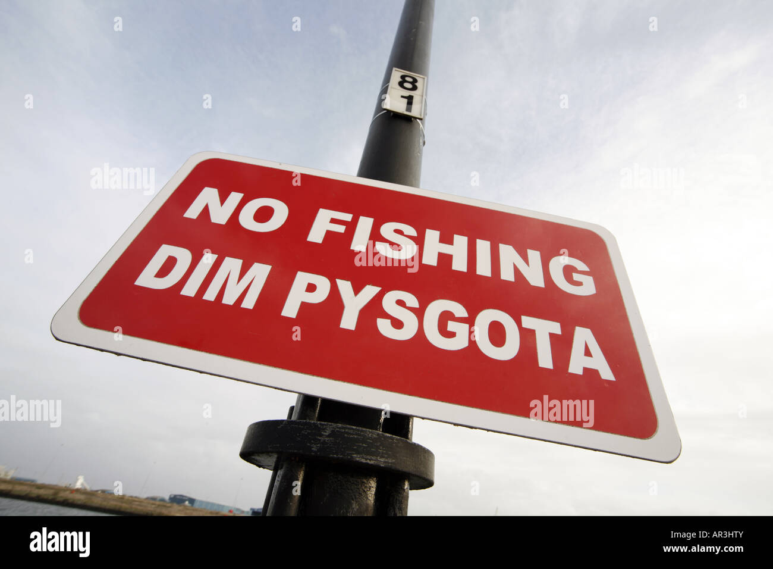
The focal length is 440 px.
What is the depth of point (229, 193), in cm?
68.2
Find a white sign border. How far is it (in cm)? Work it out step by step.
Pixel: (362, 393)
Edge pixels: (79, 286), (668, 403)
Apparent span = √((668 − 79)² + (403 − 286)²) = 601 px
True span ≈ 68.2 cm
Depth = focal length × true span ÷ apparent span = 440 × 68.2 ÷ 601 = 49.9 cm
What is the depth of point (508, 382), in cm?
51.9
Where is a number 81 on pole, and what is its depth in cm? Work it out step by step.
Pixel: (406, 94)
Edge pixels: (401, 69), (410, 116)
Apparent span = √((410 − 401)² + (116 − 69)²) = 48 px
True span ≈ 9.3 cm
Depth = focal length × true span ÷ apparent span = 440 × 9.3 ÷ 48 = 85.3 cm
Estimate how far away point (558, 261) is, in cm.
66.3
